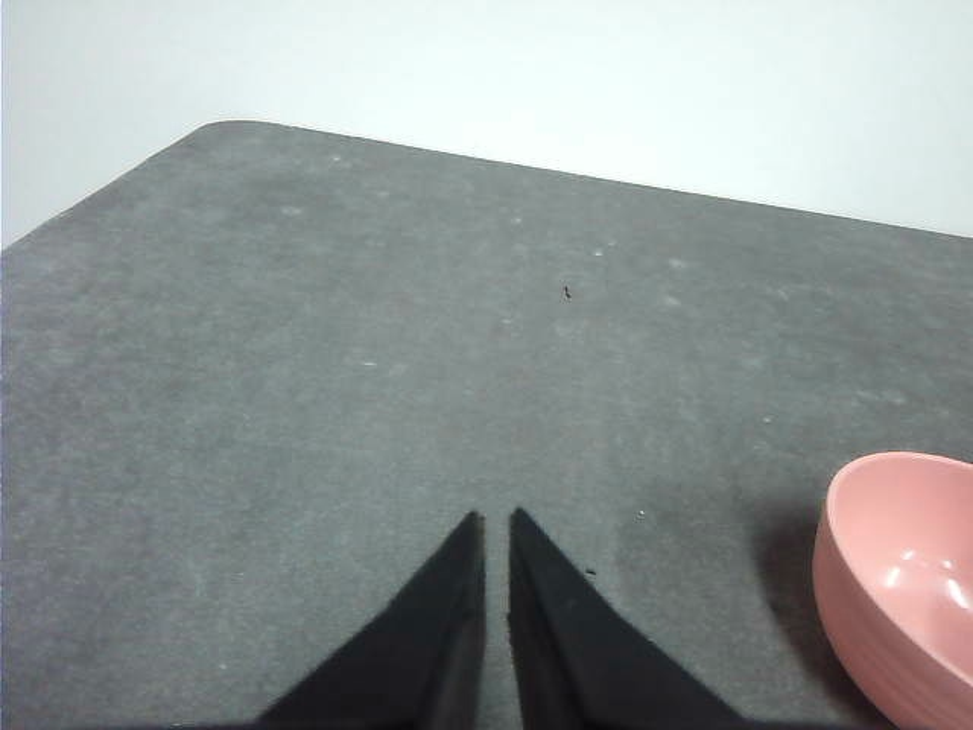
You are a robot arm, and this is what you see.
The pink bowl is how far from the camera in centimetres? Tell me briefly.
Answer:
The camera sees the pink bowl at a depth of 27.5 cm.
